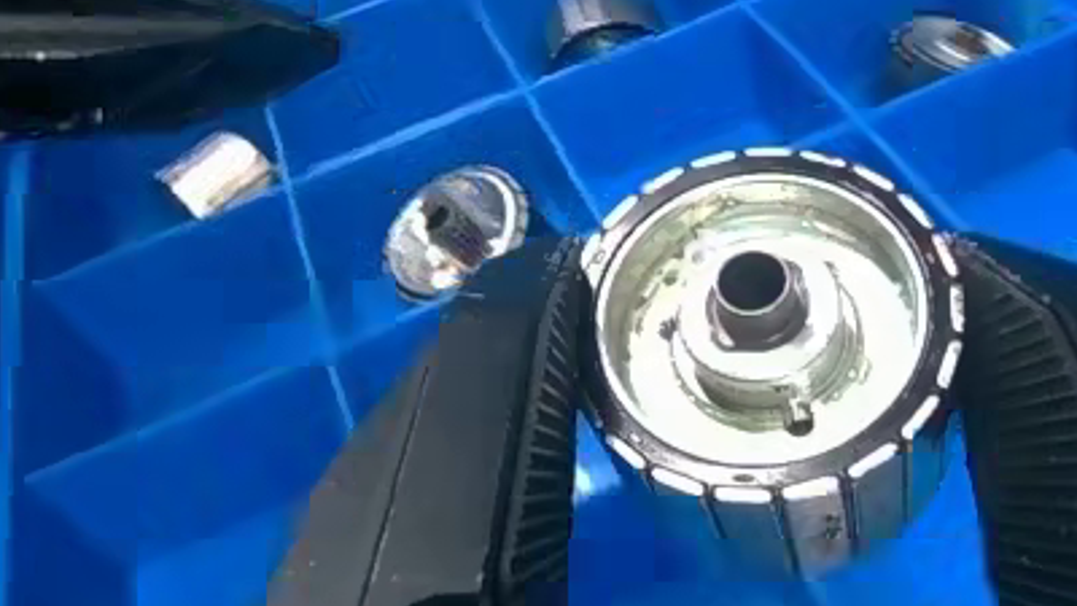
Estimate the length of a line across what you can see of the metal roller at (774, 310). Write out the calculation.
Actual size ≈ 3.9 cm
Endpoints: (774, 149), (774, 566)
Apparent size = 566 - 149 = 417 px
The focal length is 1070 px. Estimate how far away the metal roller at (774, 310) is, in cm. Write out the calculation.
Distance from the camera = focal length · actual size / apparent size = 1070 · 3.9 / 417 = 10.0 cm
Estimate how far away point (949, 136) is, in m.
0.216
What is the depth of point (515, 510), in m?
0.066
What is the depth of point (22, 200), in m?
0.215
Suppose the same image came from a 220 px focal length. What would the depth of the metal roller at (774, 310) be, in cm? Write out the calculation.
Distance from the camera = focal length · actual size / apparent size = 220 · 3.9 / 417 = 2.1 cm
